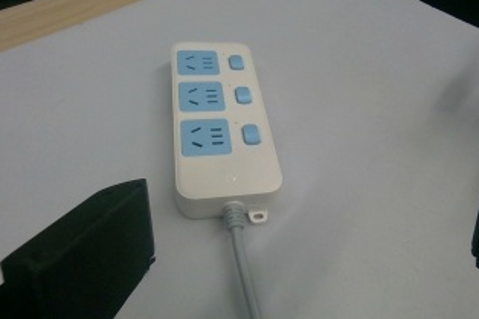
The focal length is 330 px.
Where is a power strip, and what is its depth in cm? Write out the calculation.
Position in the image: (226, 167)
Opposite edges: (173, 134), (270, 131)
Span in the image = √((270 − 173)² + (134 − 131)²) = 97 px
True span ≈ 7.0 cm
Depth = focal length × true span / span in the image = 330 × 7.0 / 97 = 23.8 cm
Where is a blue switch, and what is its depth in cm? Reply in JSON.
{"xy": [235, 61], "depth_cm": 29.0}
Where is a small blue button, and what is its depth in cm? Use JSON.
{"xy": [249, 130], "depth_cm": 24.8}
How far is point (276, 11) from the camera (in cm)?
40.7
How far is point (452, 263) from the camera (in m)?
0.247
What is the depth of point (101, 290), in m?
0.066
